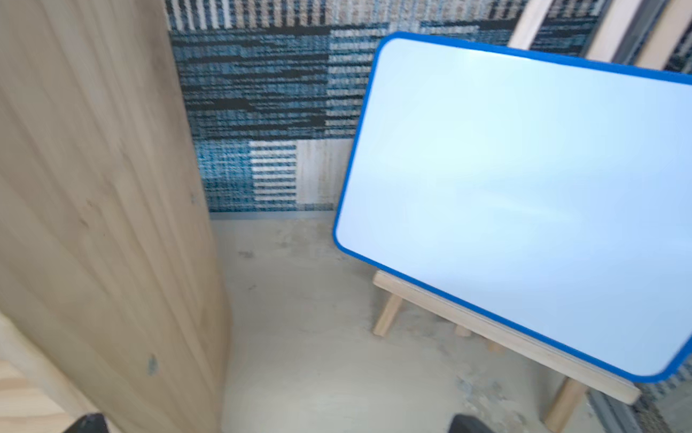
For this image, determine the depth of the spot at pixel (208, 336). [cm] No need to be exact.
31 centimeters
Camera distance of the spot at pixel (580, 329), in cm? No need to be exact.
35 centimeters
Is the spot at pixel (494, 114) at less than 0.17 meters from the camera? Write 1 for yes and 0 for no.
0
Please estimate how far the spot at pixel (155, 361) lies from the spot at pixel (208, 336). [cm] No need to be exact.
13 centimeters
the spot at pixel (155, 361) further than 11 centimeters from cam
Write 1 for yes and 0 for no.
1
